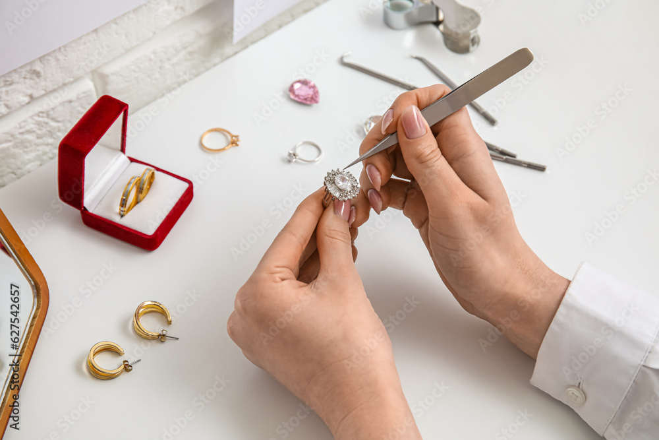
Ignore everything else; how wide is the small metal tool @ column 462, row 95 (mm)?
10 millimeters.

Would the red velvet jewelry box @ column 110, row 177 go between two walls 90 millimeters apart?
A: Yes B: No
A

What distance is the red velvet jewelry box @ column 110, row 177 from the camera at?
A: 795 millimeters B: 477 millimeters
B

